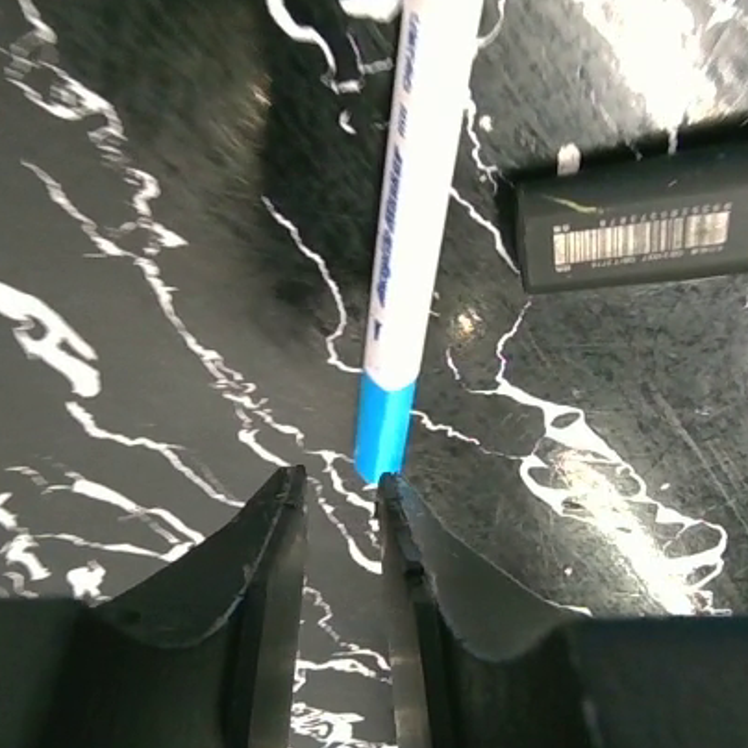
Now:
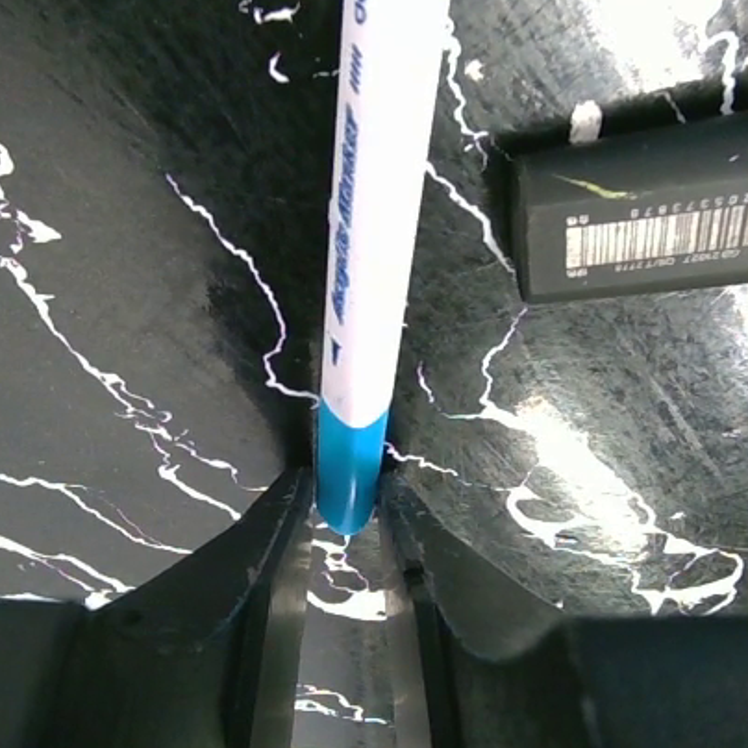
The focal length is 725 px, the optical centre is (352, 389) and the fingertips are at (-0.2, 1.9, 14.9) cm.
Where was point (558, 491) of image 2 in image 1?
[562, 461]
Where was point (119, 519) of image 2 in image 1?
[205, 477]
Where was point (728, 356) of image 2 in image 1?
[693, 344]
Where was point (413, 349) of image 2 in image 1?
[444, 334]
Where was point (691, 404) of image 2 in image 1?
[667, 385]
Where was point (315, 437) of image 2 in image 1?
[361, 407]
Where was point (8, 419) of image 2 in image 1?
[128, 387]
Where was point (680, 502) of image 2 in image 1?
[666, 474]
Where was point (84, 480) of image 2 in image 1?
[181, 441]
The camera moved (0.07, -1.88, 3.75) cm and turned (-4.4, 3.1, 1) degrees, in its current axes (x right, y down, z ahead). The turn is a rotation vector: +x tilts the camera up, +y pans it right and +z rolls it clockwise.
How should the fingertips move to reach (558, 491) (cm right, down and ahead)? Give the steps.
Same point in image 1: (562, 461)
Lens distortion: small
With the camera's turn undone = (562, 461) rotated by (4.4, -3.1, -1) degrees = (520, 401)
Parallax in y = 401 − 491 = -90 px
Pixels from centre = 401 − 389 = 12 px
Depth = (focal length × move down − pixels from centre × move ahead) ÷ parallax = (725 × (-1.88) − 12 × 3.75) ÷ (-90) = (-1363 − 45) ÷ (-90) = -1408 ÷ (-90) = 15.6 cm
Right of the camera = (x − centre x) × depth ÷ focal length = (558 − 352) × 15.6 ÷ 725 = 4.4 cm
Down from the camera = (y − centre y) × depth ÷ focal length = (491 − 389) × 15.6 ÷ 725 = 2.2 cm
Offset = (right, down, depth) − fingertips = (4.4, 2.2, 15.6) − (-0.2, 1.9, 14.9) = (4.6, 0.3, 0.7) cm
Is that point where the fingertips would close? maybe
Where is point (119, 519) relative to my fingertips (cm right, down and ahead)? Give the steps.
Same point in image 1: (205, 477)
Lens distortion: small
With the camera's turn undone = (205, 477) rotated by (4.4, -3.1, -1) degrees = (166, 425)
Parallax in y = 425 − 519 = -94 px
Pixels from centre = 425 − 389 = 36 px
Depth = (focal length × move down − pixels from centre × move ahead) ÷ parallax = (725 × (-1.88) − 36 × 3.75) ÷ (-94) = (-1363 − 135) ÷ (-94) = -1498 ÷ (-94) = 15.9 cm
Right of the camera = (x − centre x) × depth ÷ focal length = (119 − 352) × 15.9 ÷ 725 = -5.1 cm
Down from the camera = (y − centre y) × depth ÷ focal length = (519 − 389) × 15.9 ÷ 725 = 2.9 cm
Offset = (right, down, depth) − fingertips = (-5.1, 2.9, 15.9) − (-0.2, 1.9, 14.9) = (-4.9, 1.0, 1.0) cm
Is that point where the fingertips would close? maybe
